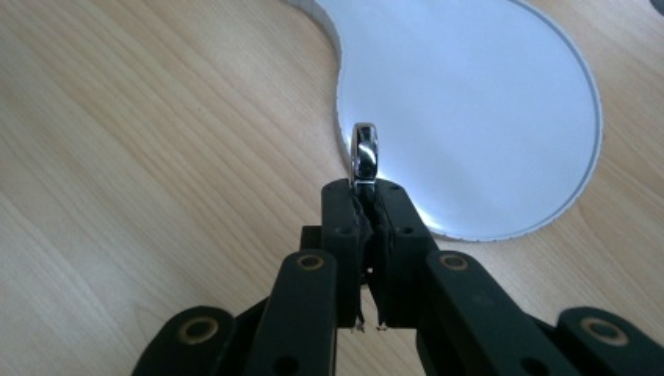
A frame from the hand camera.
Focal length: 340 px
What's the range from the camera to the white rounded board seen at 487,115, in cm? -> 21.3 centimeters
